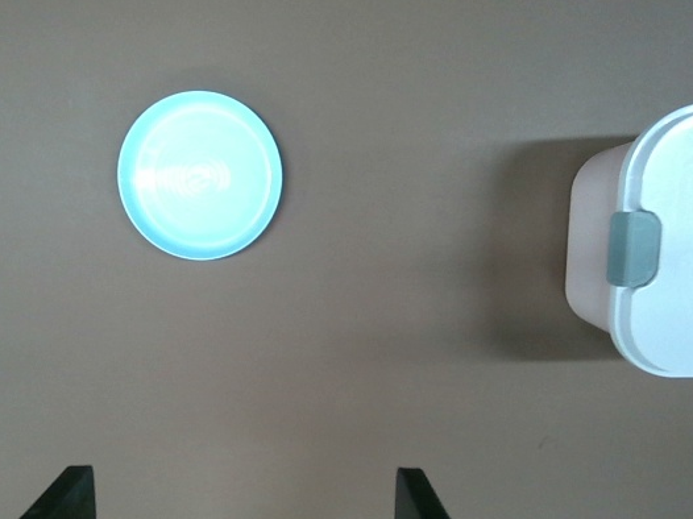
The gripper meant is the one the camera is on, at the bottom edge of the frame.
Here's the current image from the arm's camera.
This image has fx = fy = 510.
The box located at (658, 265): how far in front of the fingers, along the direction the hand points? 28.2 cm
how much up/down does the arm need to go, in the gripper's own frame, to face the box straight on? Up: 7.1 cm
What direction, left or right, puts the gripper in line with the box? Right
